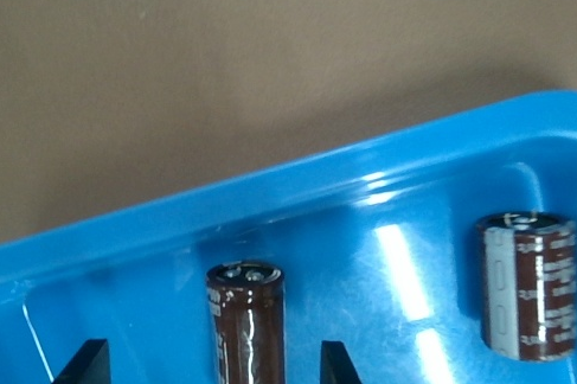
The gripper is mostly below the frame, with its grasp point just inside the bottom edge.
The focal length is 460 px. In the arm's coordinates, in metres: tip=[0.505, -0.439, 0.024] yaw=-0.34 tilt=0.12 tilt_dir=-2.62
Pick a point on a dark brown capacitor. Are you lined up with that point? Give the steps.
Dark brown capacitor: at (245, 289)
Where the gripper would land: (215, 371)
Error right in the picture: about 0.012 m
Error up in the picture: about 0.033 m
Picture right, in the arm's axes = (cos(yaw), sin(yaw)) = (cos(-0.34), sin(-0.34)) = (0.943, -0.333)
Picture up, in the arm's axes = (-sin(yaw), cos(yaw)) = (0.333, 0.943)
Move = error right * picture right + error up * picture up = 0.012 * (0.943, -0.333) + 0.033 * (0.333, 0.943) = (0.022, 0.027) m
Goal = tip + move = (0.505, -0.439) + (0.022, 0.027) = (0.527, -0.412) m
Length of the move = sqrt(0.022^2 + 0.027^2) = 0.035 m
Lined up (within 0.02 m)? 0.035 >= 0.02, so no
